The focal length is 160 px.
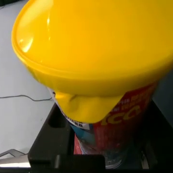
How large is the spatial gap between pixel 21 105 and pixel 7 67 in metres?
0.453

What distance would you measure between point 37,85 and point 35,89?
43 mm

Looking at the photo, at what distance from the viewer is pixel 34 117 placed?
1.154 metres

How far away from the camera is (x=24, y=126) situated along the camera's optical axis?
1.122 m

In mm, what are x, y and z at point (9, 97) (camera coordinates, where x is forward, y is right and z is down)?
(1271, -615, 91)

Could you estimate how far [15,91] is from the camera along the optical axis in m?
1.297

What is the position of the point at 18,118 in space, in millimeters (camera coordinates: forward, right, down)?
(1160, -495, 238)

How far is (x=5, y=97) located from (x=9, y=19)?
1.058 m

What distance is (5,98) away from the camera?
127.3 centimetres

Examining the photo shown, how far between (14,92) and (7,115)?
199mm

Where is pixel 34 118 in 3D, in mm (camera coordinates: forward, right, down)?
(1145, -378, 235)

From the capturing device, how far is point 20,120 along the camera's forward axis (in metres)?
1.153

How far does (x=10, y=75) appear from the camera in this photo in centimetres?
139.5

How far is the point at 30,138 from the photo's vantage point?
1.067 m

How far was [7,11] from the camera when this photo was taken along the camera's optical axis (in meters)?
1.925

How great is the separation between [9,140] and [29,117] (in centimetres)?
19.4

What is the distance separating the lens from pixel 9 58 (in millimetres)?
1502
